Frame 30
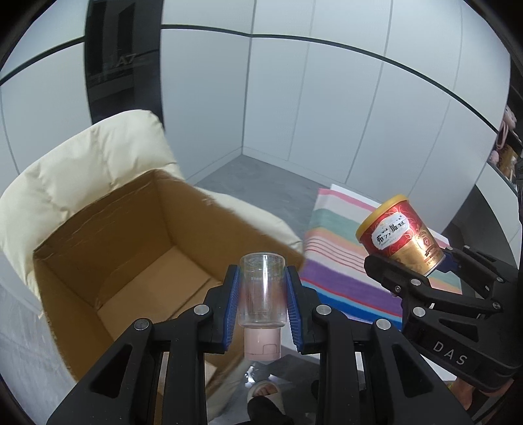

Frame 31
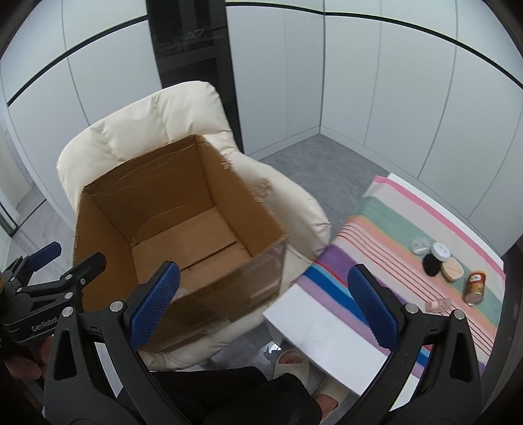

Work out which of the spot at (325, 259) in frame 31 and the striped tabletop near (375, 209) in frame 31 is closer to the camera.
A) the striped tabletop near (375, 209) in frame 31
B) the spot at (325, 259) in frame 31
B) the spot at (325, 259) in frame 31
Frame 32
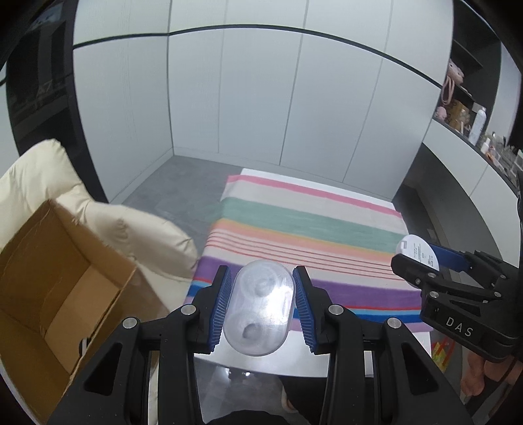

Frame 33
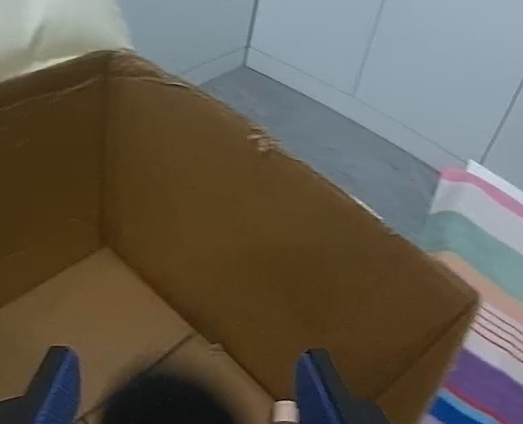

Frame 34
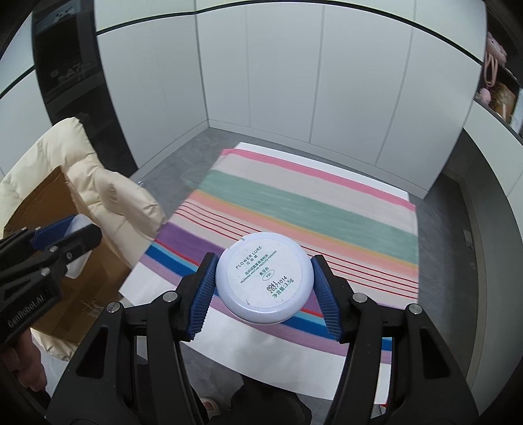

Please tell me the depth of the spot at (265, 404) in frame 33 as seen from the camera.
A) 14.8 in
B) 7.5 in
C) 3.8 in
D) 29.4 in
A) 14.8 in
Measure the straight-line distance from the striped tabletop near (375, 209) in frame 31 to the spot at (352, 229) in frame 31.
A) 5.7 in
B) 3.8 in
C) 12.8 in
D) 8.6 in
B) 3.8 in
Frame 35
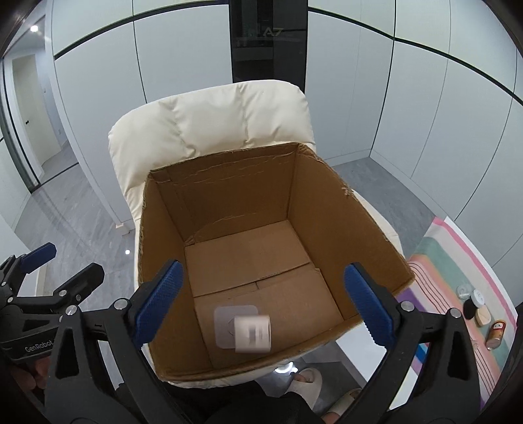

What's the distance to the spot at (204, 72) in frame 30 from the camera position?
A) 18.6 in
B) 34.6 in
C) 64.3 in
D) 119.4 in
B) 34.6 in
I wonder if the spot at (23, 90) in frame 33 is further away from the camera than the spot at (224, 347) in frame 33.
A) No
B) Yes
A) No
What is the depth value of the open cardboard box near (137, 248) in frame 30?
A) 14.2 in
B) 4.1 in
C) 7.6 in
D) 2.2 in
A) 14.2 in
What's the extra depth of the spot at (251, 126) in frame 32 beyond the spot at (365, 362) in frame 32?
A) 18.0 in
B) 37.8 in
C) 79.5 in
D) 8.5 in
B) 37.8 in
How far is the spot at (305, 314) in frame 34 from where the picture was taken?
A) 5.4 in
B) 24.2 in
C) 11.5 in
C) 11.5 in
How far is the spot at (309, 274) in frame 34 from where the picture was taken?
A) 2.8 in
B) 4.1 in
B) 4.1 in
